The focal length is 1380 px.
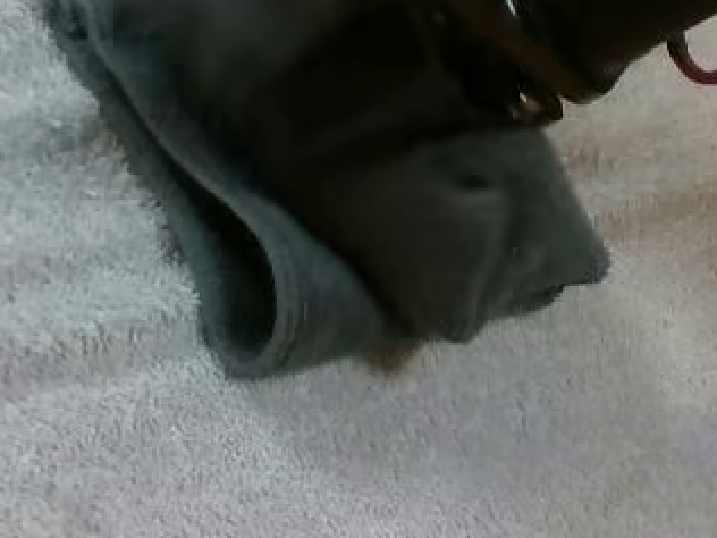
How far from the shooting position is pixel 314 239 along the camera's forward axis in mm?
386

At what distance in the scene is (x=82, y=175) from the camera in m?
0.38

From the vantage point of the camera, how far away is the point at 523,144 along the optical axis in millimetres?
377

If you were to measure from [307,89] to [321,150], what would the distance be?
1.7 cm

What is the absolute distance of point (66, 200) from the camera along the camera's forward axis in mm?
372

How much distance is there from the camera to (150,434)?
356 mm

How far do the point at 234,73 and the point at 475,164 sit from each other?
7.1 centimetres

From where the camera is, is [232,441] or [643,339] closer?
[232,441]

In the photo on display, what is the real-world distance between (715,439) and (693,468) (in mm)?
18

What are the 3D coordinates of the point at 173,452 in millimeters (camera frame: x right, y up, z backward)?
(-47, -47, -358)

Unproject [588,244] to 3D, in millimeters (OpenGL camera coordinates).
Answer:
(71, 8, -424)

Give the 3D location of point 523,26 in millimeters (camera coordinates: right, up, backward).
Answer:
(38, 57, -320)

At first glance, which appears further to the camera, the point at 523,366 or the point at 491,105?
the point at 523,366

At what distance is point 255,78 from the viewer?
376 mm

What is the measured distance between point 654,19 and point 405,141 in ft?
0.26

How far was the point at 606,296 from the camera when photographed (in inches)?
18.64

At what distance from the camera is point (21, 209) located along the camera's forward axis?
36.3 cm

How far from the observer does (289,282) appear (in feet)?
1.22

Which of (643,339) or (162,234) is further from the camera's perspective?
(643,339)

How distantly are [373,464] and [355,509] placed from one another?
0.01 meters

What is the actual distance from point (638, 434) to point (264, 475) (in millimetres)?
144
